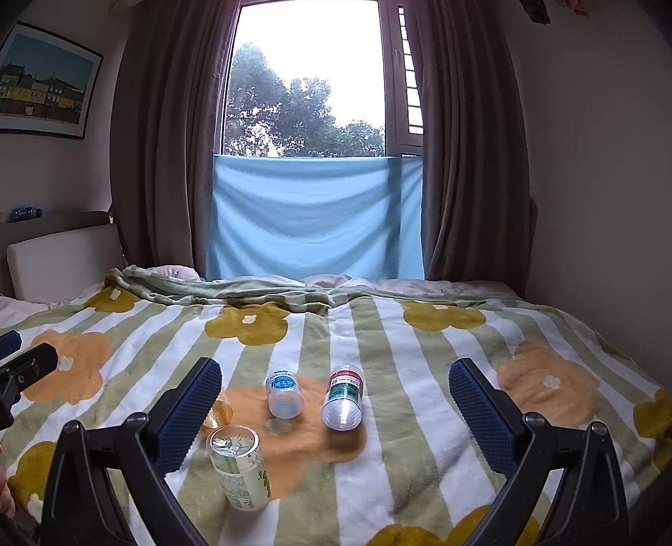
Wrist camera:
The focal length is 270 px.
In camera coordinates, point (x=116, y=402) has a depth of 13.7 in.
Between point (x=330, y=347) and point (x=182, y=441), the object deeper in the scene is point (x=330, y=347).
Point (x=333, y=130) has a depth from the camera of 48.7 in.
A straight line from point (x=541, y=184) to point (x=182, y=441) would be 56.3 in long.
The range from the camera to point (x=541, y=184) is 37.6 in.
